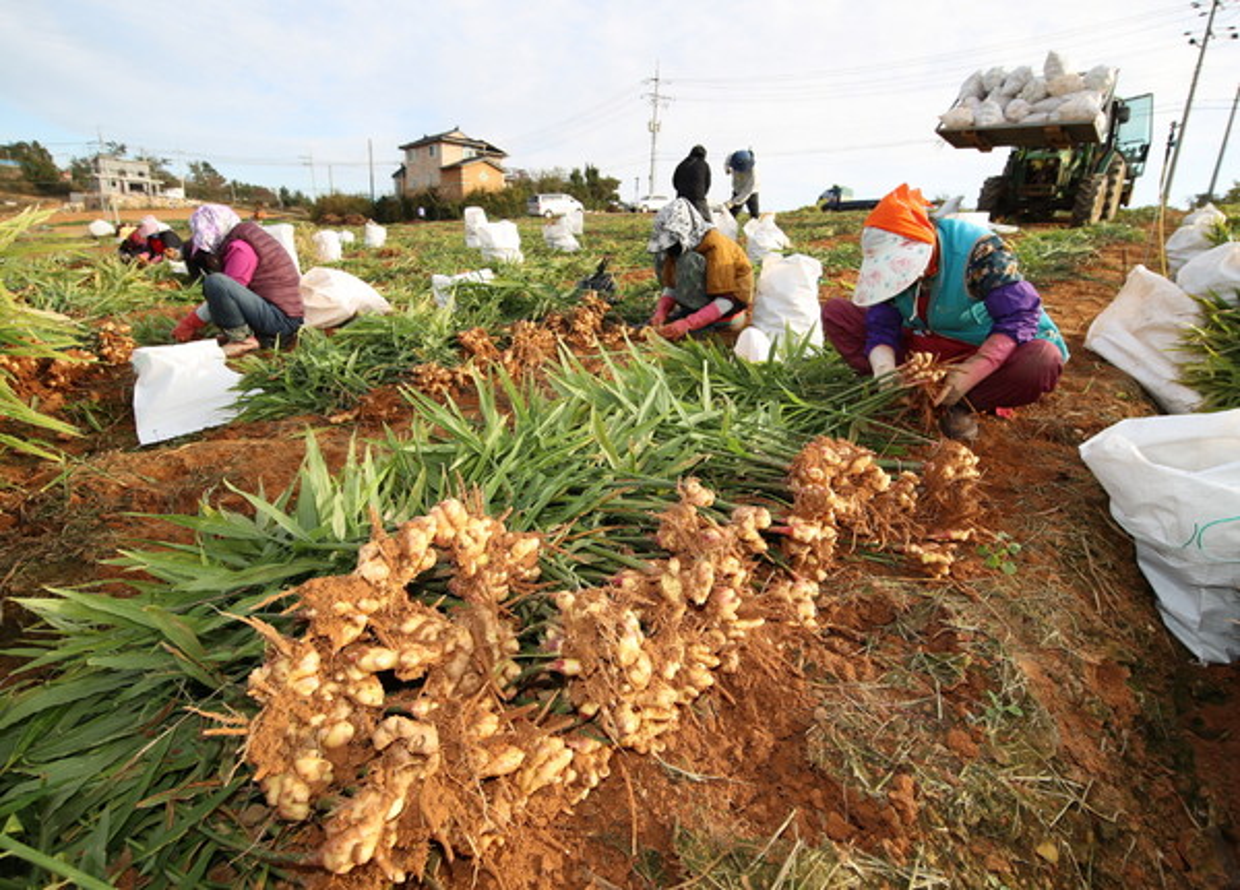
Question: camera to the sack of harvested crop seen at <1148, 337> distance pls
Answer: 10.9 feet.

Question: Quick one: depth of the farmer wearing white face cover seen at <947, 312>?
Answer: 8.8 feet from the camera.

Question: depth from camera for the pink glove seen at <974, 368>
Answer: The pink glove seen at <974, 368> sits about 8.0 feet away.

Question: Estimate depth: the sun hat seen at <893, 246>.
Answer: I'd estimate 8.2 feet.

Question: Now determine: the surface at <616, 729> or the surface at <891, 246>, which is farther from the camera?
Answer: That would be the surface at <891, 246>.

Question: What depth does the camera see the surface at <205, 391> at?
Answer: Somewhere near 11.5 feet.

